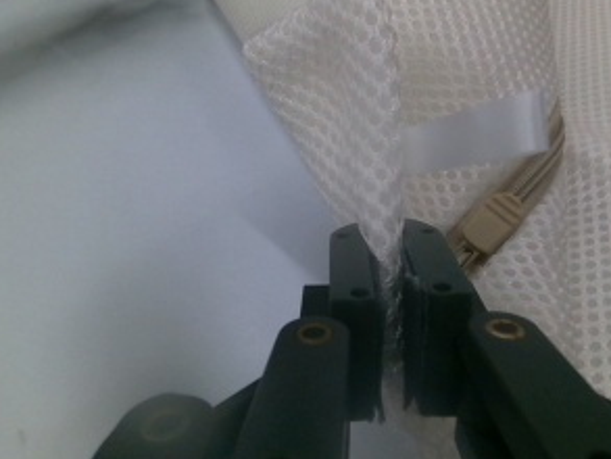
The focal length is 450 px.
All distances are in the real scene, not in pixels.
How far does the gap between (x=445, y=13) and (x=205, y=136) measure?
0.417ft

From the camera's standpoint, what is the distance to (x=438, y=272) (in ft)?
0.264

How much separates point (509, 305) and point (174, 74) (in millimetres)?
240

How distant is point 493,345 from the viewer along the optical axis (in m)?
0.063

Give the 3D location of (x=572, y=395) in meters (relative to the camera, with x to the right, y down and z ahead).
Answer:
(0.033, 0.020, 0.053)

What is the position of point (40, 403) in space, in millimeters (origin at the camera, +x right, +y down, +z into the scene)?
(-89, 59, 159)

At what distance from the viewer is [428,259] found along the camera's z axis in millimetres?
85

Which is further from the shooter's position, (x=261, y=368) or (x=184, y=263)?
(x=184, y=263)

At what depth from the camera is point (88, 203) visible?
0.221 meters

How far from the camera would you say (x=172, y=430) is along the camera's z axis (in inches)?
2.17

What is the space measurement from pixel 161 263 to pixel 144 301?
0.017 metres

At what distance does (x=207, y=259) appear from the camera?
0.581ft

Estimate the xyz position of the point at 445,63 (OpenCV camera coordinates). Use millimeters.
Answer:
(46, -55, 146)

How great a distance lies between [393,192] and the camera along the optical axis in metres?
0.098

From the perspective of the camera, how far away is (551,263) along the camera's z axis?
12.0 centimetres

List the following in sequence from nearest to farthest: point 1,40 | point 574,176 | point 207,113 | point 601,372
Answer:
point 601,372
point 574,176
point 207,113
point 1,40

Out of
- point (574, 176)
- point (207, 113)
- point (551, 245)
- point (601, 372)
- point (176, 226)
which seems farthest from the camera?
point (207, 113)

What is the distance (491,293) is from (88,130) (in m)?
0.237

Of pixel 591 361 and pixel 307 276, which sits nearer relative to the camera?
pixel 591 361

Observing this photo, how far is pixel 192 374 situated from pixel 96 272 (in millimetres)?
71

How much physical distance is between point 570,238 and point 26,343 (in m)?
0.196

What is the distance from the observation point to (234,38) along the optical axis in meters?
0.288

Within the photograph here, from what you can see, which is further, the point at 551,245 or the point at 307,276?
the point at 307,276
